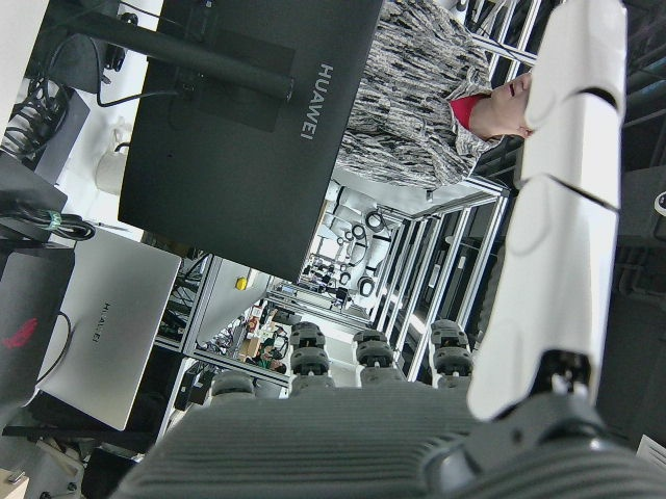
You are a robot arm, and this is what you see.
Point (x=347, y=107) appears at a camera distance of 69.3 centimetres.
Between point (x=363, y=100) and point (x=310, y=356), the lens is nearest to point (x=310, y=356).
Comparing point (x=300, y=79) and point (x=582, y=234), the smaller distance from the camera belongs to point (x=582, y=234).
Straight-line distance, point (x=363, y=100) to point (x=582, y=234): 129.6 centimetres.
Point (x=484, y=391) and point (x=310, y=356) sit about 12.3 centimetres from each other.
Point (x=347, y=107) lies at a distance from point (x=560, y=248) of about 64.2 centimetres.
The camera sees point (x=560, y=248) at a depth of 8.6 centimetres.
